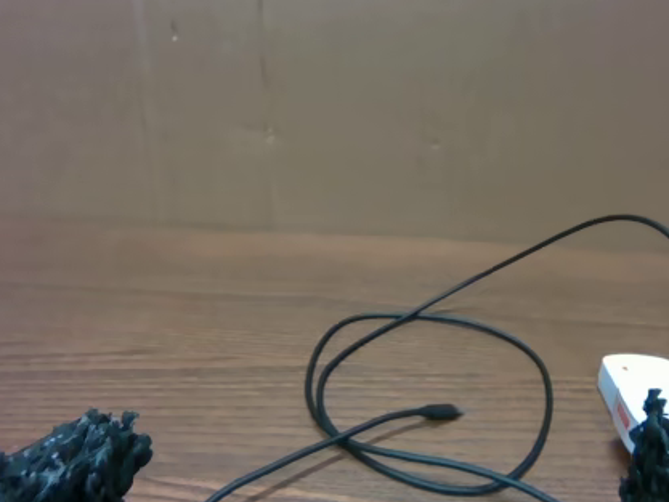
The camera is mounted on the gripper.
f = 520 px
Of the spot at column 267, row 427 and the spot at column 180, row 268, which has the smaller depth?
The spot at column 267, row 427, it seems.
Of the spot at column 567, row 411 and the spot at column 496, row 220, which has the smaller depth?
The spot at column 567, row 411, it seems.
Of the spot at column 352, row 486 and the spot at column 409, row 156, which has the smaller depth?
The spot at column 352, row 486, it seems.
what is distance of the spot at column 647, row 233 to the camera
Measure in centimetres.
About 58.2 cm.
